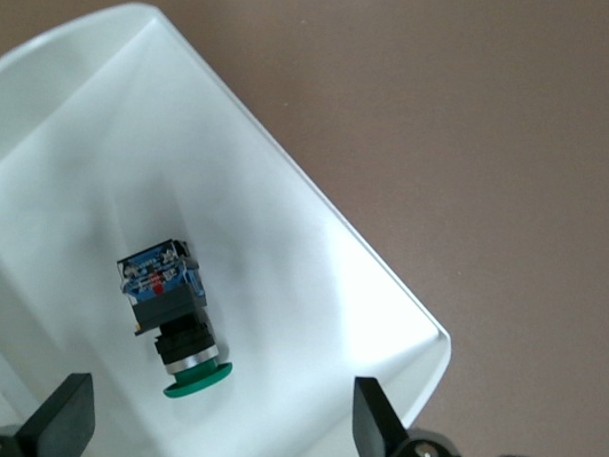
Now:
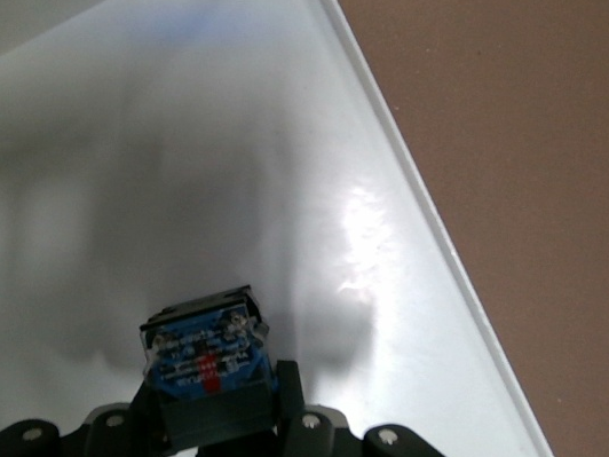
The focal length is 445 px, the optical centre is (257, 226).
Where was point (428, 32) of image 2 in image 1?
[290, 50]
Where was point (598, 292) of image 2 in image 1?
[462, 188]
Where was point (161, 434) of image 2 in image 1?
on the gripper
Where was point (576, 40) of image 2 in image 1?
[389, 26]
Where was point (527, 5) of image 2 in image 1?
[349, 14]
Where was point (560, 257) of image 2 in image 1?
[427, 171]
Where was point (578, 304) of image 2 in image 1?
[451, 200]
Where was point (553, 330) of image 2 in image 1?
[439, 223]
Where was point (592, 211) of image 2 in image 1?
[438, 133]
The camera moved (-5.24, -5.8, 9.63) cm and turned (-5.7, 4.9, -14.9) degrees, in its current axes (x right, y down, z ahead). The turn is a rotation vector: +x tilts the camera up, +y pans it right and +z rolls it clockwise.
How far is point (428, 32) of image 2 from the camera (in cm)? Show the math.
Match in image 1: (290, 50)
Lens distortion: small
Without the rotation = (290, 50) rotated by (5.7, -4.9, 14.9) degrees = (305, 9)
Disparity in x = 305 - 428 = -123 px
Pixels from centre = 305 - 257 = 48 px
Depth = (focal length * move right - pixels from centre * move ahead) / disparity = (445 * (-5.24) - 48 * 9.63) / (-123) = (-2331.8 - 462.24) / (-123) = -2794.04 / (-123) = 22.7 cm
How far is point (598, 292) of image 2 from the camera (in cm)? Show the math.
Match in image 1: (462, 188)
Lens distortion: small
Without the rotation = (462, 188) rotated by (5.7, -4.9, 14.9) degrees = (428, 194)
Disparity in x = 428 - 598 = -170 px
Pixels from centre = 428 - 257 = 171 px
Depth = (focal length * move right - pixels from centre * move ahead) / disparity = (445 * (-5.24) - 171 * 9.63) / (-170) = (-2331.8 - 1646.73) / (-170) = -3978.53 / (-170) = 23.4 cm
